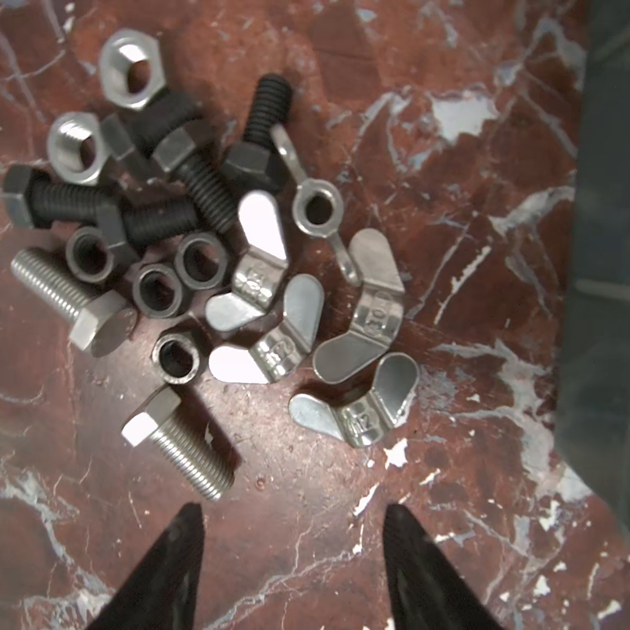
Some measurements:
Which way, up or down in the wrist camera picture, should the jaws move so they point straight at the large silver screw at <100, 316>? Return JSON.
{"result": "up"}

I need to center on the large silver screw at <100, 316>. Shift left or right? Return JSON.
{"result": "left"}

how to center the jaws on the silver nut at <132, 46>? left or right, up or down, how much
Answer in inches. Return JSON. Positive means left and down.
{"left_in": 2.1, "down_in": -4.4}

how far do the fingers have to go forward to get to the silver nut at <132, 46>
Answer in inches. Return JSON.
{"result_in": 3.6}

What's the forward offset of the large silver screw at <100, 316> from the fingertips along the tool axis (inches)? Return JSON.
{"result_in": 2.3}

